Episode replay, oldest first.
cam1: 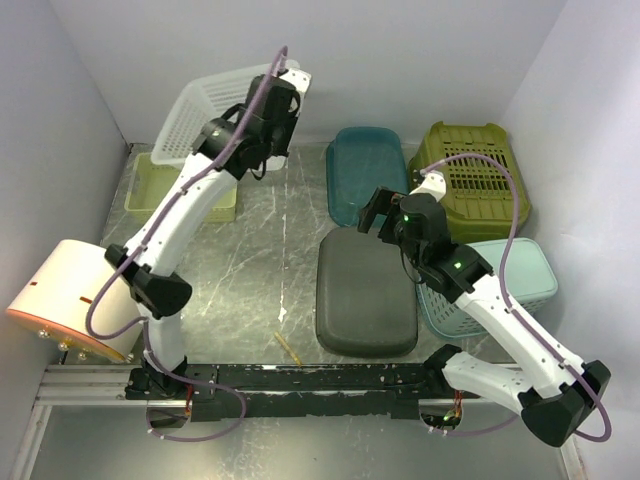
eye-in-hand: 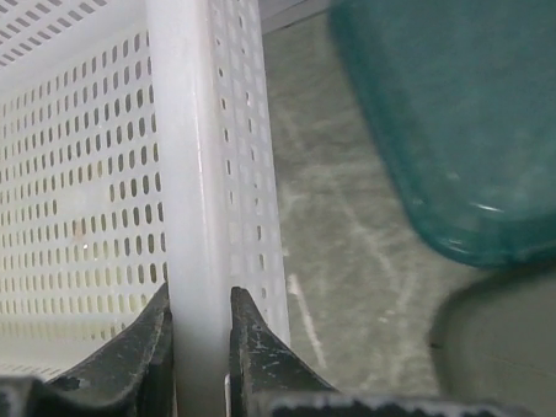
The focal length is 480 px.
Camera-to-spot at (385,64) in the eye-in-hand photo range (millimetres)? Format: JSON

{"answer_mm": 544}

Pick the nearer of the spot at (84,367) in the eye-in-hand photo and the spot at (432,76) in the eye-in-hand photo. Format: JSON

{"answer": "spot at (84,367) in the eye-in-hand photo"}

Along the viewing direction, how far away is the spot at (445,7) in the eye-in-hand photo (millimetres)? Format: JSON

{"answer_mm": 549}

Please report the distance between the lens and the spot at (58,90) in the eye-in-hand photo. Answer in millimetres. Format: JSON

{"answer_mm": 300}

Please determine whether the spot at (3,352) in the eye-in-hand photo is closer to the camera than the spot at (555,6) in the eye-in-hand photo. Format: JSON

{"answer": true}

